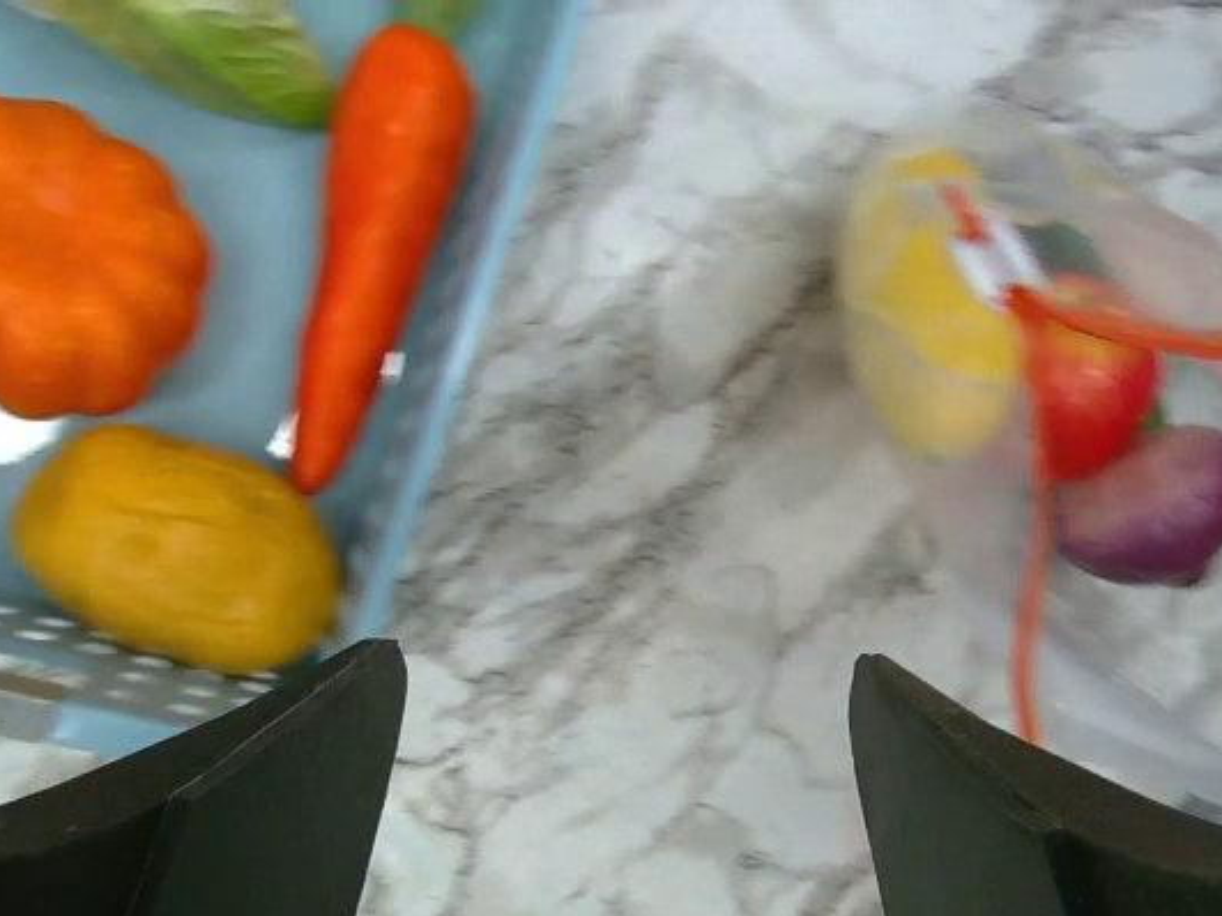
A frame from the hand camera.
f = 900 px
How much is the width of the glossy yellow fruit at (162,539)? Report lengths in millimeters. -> ~60 millimeters.
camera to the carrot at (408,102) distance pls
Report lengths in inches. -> ~10.3 inches.
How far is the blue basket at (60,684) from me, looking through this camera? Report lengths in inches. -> ~8.5 inches.
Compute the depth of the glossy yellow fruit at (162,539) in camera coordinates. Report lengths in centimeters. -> ~24.0 centimeters.
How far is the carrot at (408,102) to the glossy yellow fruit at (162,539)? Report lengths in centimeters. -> ~14.3 centimeters.
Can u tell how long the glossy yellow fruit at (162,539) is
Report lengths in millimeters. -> ~88 millimeters.
